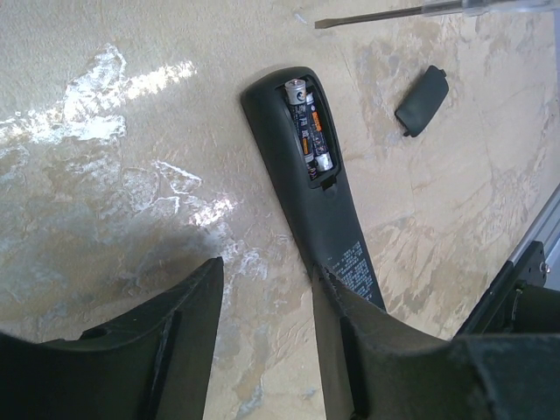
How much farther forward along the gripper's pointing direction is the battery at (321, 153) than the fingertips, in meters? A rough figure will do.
Close to 0.07 m.

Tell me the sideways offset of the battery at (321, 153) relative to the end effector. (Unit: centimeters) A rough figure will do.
3 cm right.

